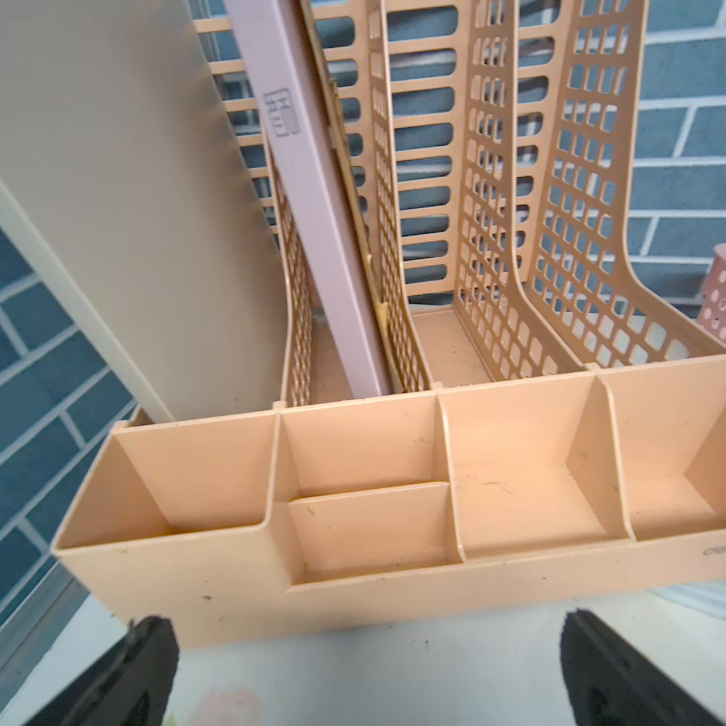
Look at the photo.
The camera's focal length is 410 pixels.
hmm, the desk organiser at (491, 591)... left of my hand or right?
right
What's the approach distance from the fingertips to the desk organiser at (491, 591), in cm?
7 centimetres
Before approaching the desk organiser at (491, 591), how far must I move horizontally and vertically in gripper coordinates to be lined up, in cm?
right: 6 centimetres, down: 8 centimetres
